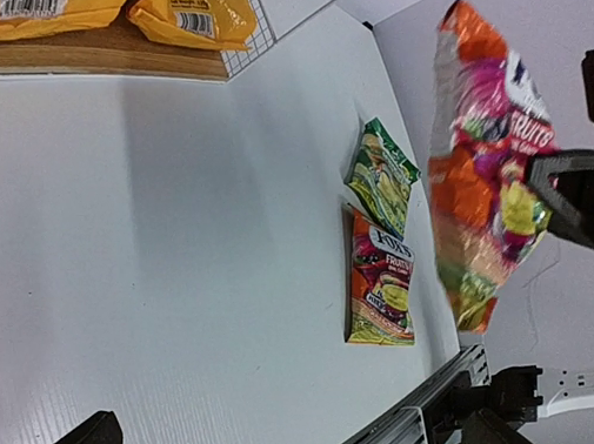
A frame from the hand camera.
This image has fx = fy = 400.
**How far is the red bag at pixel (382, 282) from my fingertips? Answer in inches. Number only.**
15.3

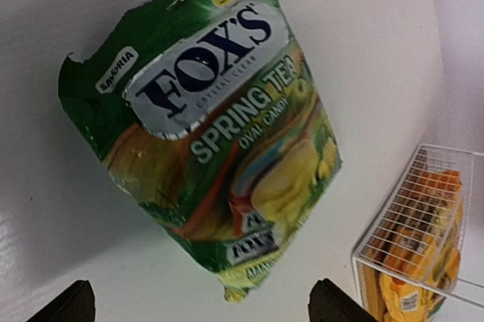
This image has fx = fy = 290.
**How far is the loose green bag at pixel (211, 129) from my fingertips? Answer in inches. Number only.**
2.7

